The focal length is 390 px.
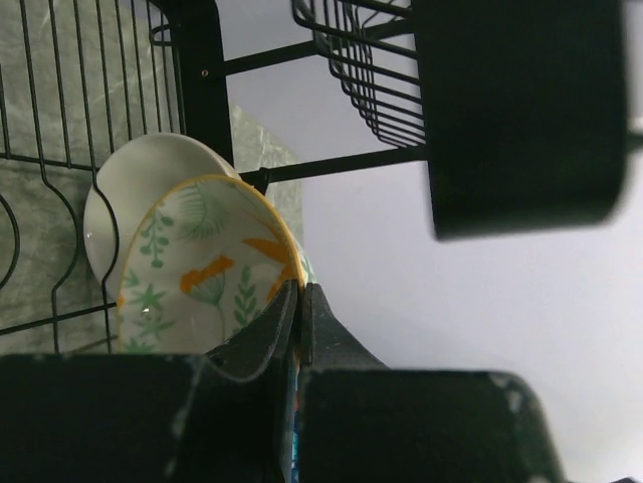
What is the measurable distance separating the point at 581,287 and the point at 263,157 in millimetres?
532

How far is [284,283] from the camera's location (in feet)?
0.463

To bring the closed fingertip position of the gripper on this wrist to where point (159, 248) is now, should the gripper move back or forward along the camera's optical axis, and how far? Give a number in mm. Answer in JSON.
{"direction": "forward", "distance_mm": 34}

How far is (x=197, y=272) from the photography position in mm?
188

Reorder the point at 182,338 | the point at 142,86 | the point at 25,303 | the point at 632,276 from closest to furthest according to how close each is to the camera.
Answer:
the point at 182,338 → the point at 25,303 → the point at 142,86 → the point at 632,276

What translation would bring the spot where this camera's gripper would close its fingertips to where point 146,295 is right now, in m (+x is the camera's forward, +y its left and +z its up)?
(0.035, 0.076, -0.006)

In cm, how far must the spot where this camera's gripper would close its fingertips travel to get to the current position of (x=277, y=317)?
4.5

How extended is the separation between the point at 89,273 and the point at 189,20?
227 mm

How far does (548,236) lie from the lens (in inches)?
24.90

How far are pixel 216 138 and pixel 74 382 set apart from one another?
331 mm

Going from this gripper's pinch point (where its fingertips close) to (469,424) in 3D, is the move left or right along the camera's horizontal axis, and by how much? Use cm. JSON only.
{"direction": "right", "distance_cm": 1.8}

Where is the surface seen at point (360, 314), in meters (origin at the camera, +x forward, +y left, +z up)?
(0.705, -0.072, -0.126)

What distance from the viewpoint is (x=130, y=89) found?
0.317 metres

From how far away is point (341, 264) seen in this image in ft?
2.374

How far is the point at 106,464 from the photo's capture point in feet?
0.095

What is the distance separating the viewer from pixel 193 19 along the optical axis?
1.094ft

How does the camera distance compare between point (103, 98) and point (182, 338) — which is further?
point (103, 98)

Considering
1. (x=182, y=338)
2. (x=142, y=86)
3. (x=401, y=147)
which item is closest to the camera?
(x=182, y=338)

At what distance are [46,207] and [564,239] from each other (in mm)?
680

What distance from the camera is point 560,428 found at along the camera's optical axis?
0.605 metres

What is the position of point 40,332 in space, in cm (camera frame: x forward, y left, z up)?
(23.0, 16.5, -5.2)

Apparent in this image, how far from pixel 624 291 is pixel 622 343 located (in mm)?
79

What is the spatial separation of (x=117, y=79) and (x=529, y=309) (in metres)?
0.640

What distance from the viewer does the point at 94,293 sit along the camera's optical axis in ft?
0.889

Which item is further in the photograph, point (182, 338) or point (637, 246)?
point (637, 246)

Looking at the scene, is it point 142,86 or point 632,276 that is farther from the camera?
point 632,276

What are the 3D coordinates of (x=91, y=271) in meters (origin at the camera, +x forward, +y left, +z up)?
(0.270, 0.158, -0.019)
